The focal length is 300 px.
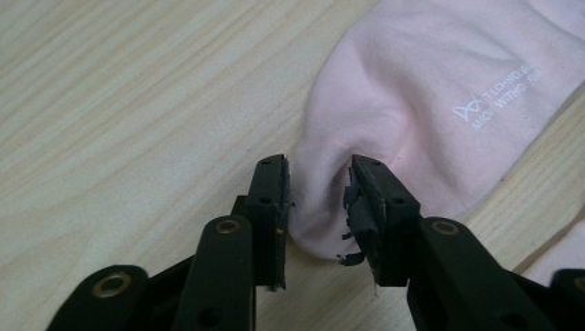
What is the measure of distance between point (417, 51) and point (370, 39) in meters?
0.017

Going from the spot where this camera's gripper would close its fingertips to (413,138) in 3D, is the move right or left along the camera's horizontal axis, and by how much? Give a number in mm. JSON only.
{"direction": "right", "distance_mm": 30}

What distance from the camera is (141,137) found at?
12.2 cm

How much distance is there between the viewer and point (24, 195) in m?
0.118

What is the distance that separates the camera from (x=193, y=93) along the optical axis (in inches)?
4.93

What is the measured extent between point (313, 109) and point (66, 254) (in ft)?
0.352

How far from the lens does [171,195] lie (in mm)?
116

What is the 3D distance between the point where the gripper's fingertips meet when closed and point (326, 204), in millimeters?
22

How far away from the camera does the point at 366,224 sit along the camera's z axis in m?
0.076

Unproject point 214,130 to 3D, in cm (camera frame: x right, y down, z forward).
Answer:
(-3.2, -1.4, 12.1)

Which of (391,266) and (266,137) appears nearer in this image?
(391,266)

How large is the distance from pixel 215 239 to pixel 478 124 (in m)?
0.095

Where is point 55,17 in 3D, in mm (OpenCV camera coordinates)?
(-107, -67, 135)

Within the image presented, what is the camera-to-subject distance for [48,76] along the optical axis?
0.422 ft

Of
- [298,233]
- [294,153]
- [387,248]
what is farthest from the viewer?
[294,153]

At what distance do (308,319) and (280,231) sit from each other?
0.166 ft

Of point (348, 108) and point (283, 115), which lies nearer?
point (348, 108)

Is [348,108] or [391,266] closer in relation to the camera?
[391,266]

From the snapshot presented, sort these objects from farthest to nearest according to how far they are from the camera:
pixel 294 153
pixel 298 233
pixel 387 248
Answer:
pixel 294 153 → pixel 298 233 → pixel 387 248

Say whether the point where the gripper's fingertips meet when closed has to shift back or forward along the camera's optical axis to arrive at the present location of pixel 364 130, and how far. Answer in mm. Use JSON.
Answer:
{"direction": "back", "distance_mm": 18}

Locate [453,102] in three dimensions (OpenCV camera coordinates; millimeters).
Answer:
(51, -20, 95)

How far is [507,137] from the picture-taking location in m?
0.101

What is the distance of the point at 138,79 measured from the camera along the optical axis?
5.01 inches

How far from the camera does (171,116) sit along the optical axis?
123mm

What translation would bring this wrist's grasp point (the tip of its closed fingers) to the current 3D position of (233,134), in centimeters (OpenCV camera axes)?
(-3.3, -2.0, 0.7)

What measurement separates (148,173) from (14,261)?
0.192 ft
